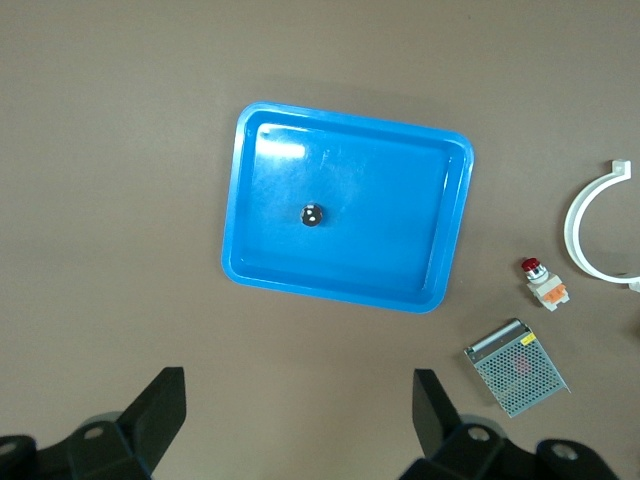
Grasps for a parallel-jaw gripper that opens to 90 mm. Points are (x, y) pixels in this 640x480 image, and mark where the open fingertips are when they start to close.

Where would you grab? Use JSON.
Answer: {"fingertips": [[523, 293], [556, 270]]}

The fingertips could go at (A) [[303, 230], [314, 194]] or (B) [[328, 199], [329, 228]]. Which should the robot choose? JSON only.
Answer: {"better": "A", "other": "slips"}

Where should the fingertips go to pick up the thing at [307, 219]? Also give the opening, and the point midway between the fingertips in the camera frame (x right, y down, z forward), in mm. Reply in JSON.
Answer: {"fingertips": [[297, 205], [326, 222]], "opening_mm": 50, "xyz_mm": [-16, -44, 568]}

